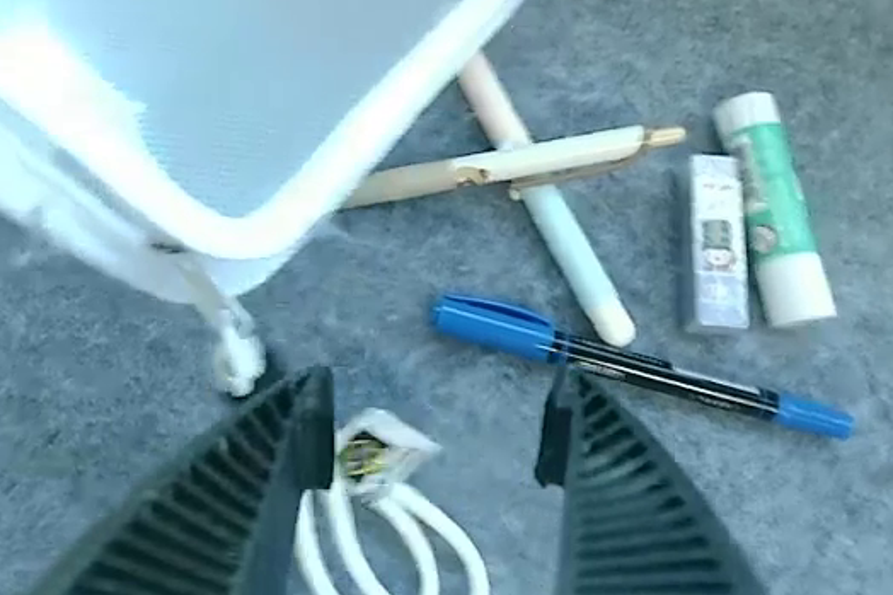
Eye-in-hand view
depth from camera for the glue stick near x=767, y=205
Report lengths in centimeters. Around 25.8 centimeters.
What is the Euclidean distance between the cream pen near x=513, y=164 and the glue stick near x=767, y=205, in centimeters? About 8.6 centimeters, straight-line.
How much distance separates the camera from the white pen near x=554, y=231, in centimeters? It's about 26.5 centimeters away.
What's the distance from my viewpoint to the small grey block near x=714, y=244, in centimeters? Its depth is about 25.5 centimeters.
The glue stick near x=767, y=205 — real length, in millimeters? 82 millimeters end to end.
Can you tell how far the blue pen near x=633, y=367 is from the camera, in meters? Depth: 0.249 meters.
